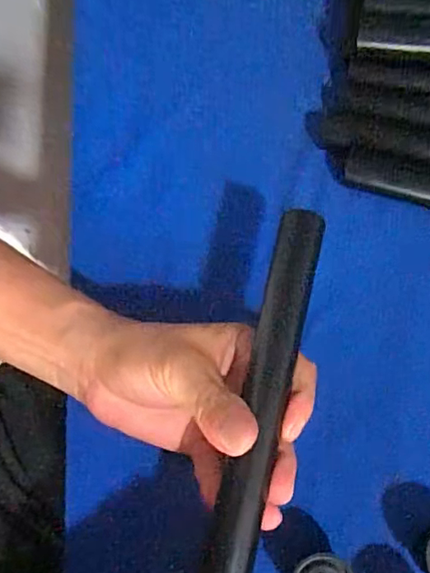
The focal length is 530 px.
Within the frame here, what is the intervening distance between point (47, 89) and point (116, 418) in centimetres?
83.6

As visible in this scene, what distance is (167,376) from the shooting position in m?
0.28

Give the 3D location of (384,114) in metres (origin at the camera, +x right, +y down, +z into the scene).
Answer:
(0.123, -0.118, 0.395)

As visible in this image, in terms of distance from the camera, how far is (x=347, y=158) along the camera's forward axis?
394 mm

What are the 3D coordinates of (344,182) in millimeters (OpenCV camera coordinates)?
(94, -69, 387)

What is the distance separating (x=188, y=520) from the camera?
40.8 centimetres

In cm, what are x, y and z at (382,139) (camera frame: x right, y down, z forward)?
(12.1, -10.0, 38.8)

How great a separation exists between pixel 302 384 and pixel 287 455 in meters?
0.04

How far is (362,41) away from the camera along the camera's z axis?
0.41 meters

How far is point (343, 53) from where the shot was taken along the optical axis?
0.42m

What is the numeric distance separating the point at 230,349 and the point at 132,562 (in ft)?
0.70

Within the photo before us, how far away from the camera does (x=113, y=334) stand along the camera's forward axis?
308mm

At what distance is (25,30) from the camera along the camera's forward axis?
0.96 metres

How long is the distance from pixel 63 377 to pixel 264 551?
159 millimetres

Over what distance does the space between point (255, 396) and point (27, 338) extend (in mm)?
134

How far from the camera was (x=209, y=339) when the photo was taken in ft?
0.98

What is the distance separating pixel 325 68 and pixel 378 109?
5.4 centimetres

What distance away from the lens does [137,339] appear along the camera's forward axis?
0.984ft
